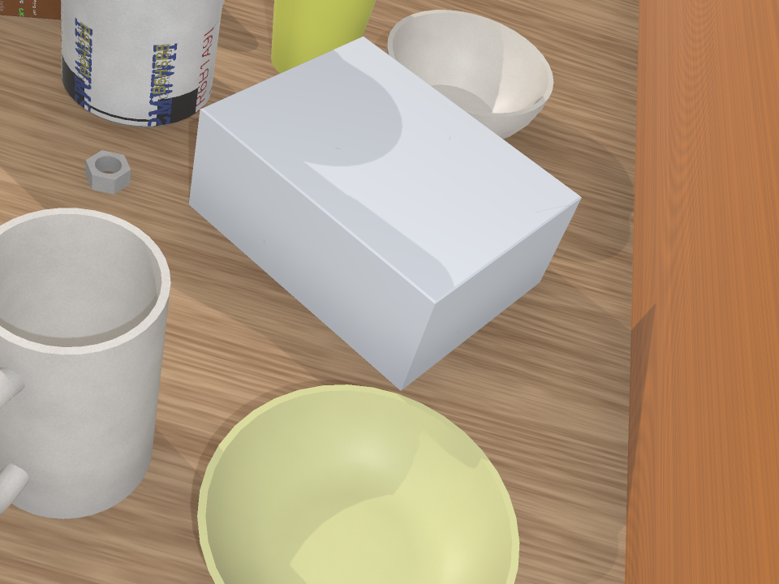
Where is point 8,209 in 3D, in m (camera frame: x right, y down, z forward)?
(-0.182, -0.039, 0.498)

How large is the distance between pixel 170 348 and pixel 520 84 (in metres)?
0.281

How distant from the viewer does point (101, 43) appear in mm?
514

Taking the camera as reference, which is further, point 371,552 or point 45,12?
point 45,12

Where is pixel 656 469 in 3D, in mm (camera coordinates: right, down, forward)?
(113, 75, 441)

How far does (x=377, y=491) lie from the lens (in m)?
0.436

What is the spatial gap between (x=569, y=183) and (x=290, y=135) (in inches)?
7.74

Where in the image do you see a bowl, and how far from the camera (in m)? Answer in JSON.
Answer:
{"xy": [475, 66], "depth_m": 0.639}

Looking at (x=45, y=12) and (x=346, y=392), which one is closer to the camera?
(x=346, y=392)

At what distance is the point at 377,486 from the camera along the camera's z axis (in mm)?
438

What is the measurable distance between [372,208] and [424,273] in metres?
0.042

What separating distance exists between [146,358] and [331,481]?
0.114 metres

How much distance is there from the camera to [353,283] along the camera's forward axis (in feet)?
1.526

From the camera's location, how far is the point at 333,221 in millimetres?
454

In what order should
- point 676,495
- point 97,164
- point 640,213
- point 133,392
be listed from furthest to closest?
point 640,213 > point 97,164 > point 676,495 > point 133,392

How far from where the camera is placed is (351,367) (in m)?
0.482

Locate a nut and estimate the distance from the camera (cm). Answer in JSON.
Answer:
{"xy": [108, 165], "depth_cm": 52.7}

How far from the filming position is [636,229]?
23.15 inches

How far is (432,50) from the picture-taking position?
63.2 centimetres
